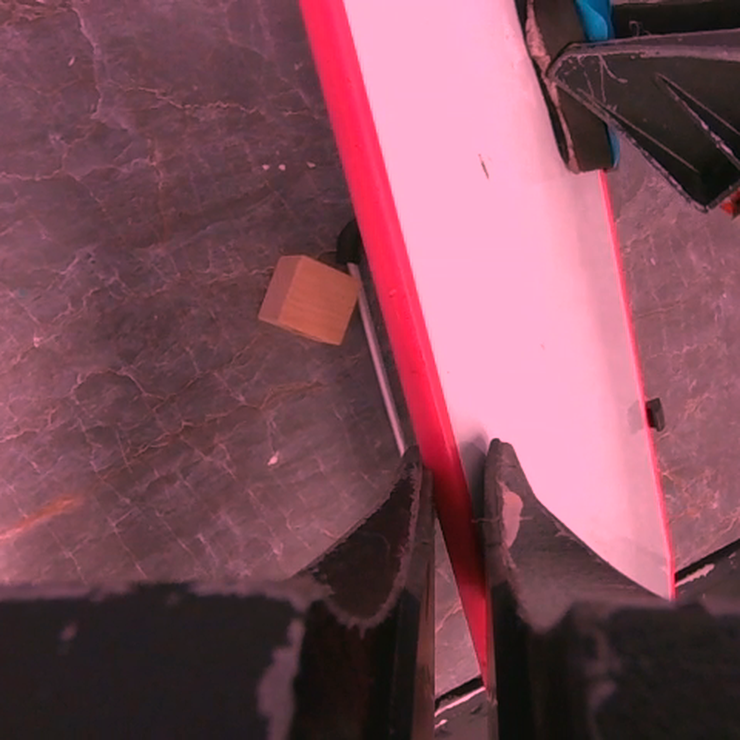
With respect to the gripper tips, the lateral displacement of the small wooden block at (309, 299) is 2.6 in to the left.
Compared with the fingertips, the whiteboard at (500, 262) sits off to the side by 0.4 in to the right.
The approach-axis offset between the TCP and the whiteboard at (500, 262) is 1.9 in.
